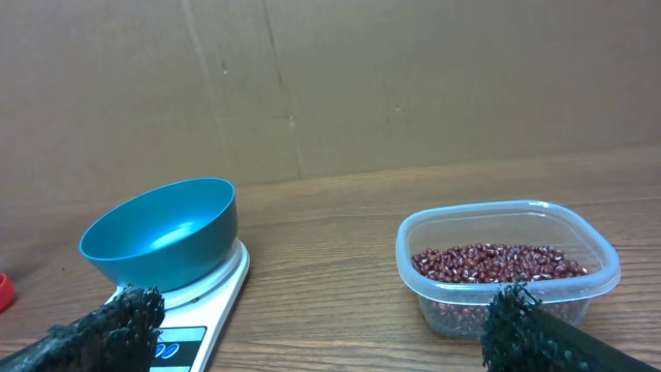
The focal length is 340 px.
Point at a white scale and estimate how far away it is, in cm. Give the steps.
Pixel: (198, 304)
Edge pixels: (166, 292), (226, 320)
Apparent size = √((226 - 166)² + (320 - 292)²) = 66 px
True size ≈ 7.0 cm
Depth = focal length · true size / apparent size = 340 · 7.0 / 66 = 36.1 cm
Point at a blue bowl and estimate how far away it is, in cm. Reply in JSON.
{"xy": [187, 218], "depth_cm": 45.5}
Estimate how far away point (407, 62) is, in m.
0.541
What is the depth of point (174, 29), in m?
0.571
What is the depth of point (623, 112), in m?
0.526
